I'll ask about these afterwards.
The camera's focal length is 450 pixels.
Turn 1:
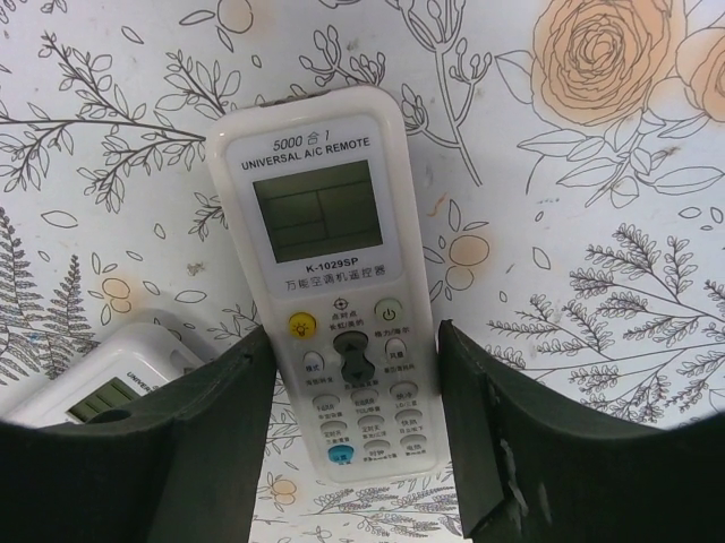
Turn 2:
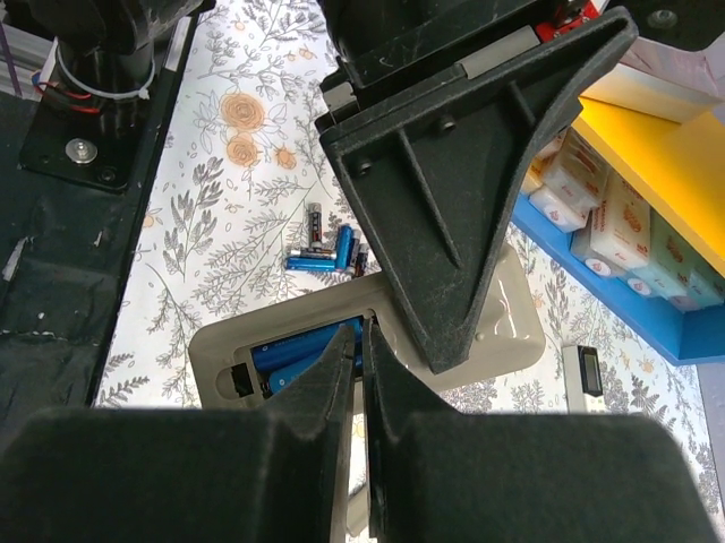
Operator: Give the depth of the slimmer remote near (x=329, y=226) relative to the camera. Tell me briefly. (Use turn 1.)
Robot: Seen from the camera, the slimmer remote near (x=329, y=226) lies at a depth of 0.115 m.
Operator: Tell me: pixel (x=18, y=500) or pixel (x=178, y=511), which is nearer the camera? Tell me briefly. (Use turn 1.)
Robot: In the comparison between pixel (x=18, y=500) and pixel (x=178, y=511), the closer to the camera is pixel (x=18, y=500).
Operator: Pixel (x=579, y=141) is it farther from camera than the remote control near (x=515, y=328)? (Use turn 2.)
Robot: yes
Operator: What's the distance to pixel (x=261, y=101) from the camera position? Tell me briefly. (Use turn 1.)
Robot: The depth of pixel (x=261, y=101) is 0.122 m.
